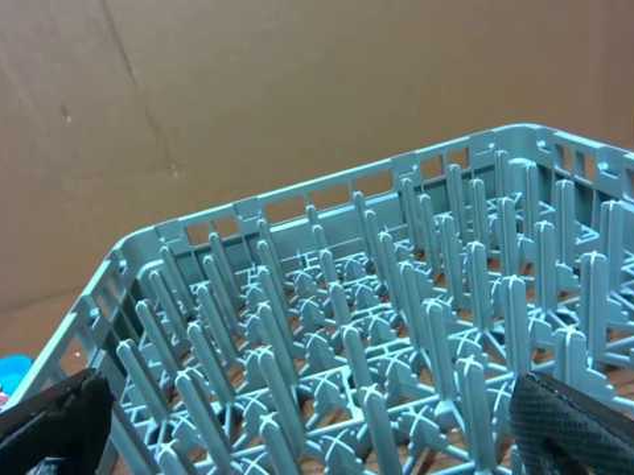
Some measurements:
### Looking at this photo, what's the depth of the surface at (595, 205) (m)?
approx. 0.396 metres

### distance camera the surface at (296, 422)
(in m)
approx. 0.275 metres

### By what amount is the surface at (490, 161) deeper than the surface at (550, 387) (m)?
approx. 0.416 metres

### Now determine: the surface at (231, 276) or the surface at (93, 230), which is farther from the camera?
the surface at (93, 230)

